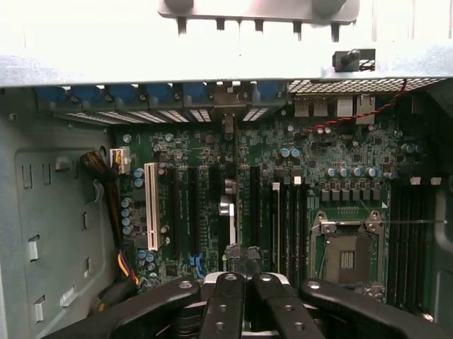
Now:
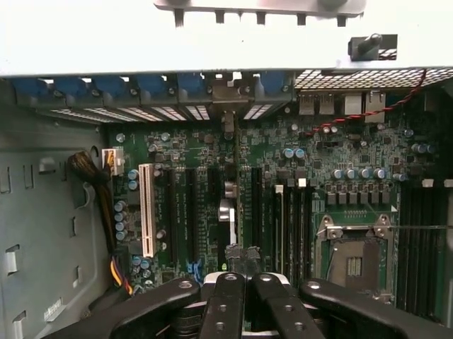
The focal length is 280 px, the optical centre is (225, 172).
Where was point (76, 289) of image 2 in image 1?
[86, 278]
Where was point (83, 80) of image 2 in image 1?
[97, 87]
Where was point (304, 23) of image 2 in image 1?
[299, 31]
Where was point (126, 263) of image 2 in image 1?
[132, 256]
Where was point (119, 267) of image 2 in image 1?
[126, 259]
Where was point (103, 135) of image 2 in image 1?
[110, 135]
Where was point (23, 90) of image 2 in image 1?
[43, 95]
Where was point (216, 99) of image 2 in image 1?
[217, 104]
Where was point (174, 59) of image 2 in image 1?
[181, 71]
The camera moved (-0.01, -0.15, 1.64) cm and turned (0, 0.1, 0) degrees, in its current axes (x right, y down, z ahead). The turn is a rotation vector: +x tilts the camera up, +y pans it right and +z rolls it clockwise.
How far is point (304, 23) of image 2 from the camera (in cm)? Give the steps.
Same point in image 1: (299, 31)
Lens distortion: small
With the camera's turn undone = (299, 31) rotated by (0, -0.1, 0) degrees = (298, 31)
Disparity in y = 31 − 23 = 8 px, too small to triangulate
Depth ≈ 27.0 cm
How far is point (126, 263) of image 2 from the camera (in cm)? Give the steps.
Same point in image 1: (132, 256)
Lens distortion: small
With the camera's turn undone = (132, 256) rotated by (0, -0.1, 0) degrees = (131, 256)
Disparity in y = 256 − 263 = -7 px, too small to triangulate
Depth ≈ 25.9 cm
